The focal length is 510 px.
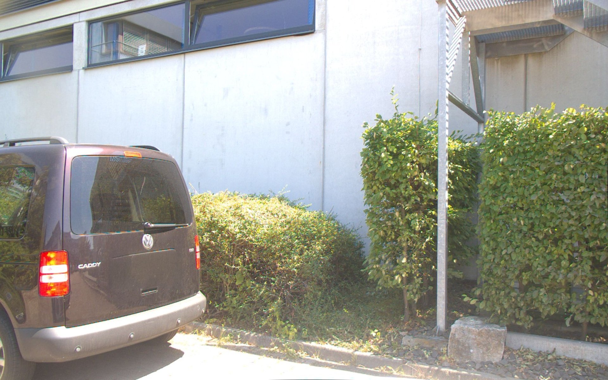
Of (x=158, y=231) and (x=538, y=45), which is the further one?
(x=538, y=45)

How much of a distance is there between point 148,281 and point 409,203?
251cm

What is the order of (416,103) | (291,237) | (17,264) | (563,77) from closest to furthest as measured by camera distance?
(17,264) → (291,237) → (563,77) → (416,103)

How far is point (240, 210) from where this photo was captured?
5.80m

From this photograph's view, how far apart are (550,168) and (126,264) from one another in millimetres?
3502

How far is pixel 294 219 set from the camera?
5.58 metres

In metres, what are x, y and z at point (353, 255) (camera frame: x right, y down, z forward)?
(0.56, 0.82, 6.44)

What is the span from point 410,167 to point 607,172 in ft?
5.29

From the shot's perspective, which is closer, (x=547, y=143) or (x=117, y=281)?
(x=117, y=281)

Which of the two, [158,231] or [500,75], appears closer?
[158,231]

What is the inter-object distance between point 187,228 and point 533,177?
3027 millimetres

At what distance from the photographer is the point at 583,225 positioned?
13.5ft

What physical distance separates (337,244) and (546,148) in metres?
2.67

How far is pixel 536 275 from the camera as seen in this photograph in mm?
4294

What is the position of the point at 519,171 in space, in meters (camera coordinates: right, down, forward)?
(1.79, -0.13, 4.35)

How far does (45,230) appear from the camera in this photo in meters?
3.57

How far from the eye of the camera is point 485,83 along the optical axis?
6.74 meters

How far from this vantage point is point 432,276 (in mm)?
5396

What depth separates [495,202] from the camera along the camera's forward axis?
14.6 feet

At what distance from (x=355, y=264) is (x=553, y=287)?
254 cm

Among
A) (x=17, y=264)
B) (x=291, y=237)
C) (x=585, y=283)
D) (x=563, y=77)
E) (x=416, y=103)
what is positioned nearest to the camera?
(x=17, y=264)

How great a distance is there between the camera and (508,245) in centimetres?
443

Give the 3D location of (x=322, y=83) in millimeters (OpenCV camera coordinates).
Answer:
(215, -1514, 7872)
